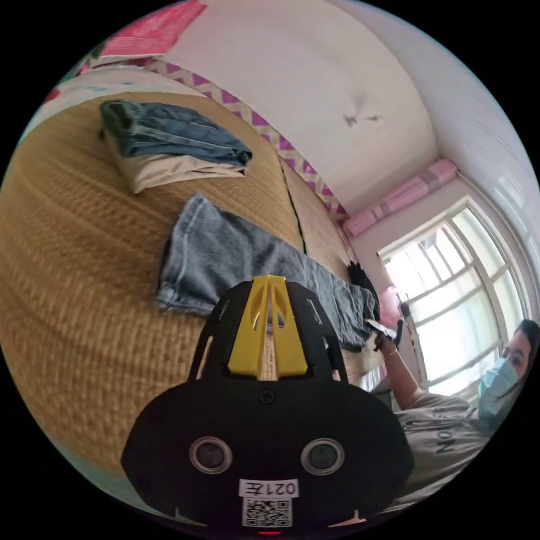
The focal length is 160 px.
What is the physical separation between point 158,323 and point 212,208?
0.278 metres

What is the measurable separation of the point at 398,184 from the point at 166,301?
3.777 m

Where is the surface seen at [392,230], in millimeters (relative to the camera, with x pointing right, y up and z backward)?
(2177, 792, -2318)

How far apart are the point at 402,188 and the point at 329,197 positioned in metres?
1.484

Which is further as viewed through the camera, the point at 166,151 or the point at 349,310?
the point at 349,310

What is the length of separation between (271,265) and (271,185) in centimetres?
59.8

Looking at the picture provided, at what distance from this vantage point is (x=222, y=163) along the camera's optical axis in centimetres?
42.6

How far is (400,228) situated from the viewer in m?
2.214

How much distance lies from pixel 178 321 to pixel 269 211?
54.3 cm

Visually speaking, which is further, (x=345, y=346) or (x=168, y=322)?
(x=345, y=346)

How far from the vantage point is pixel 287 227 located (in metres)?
0.684

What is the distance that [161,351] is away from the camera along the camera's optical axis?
0.551 feet

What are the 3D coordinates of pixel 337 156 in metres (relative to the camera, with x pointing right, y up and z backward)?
(1.046, 1.893, -2.001)

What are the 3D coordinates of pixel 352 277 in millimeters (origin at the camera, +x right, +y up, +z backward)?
(716, -20, -1308)

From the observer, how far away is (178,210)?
289 millimetres

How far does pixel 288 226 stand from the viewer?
0.687 meters

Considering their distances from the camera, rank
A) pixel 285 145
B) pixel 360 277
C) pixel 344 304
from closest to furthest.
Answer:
pixel 344 304 < pixel 360 277 < pixel 285 145

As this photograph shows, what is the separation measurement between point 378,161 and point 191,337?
331.0 cm

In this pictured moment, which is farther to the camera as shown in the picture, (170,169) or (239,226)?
(239,226)

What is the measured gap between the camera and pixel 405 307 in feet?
5.993

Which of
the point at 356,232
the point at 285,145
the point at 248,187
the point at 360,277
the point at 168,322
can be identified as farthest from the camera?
the point at 356,232

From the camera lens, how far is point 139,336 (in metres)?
0.156

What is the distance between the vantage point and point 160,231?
0.242 m
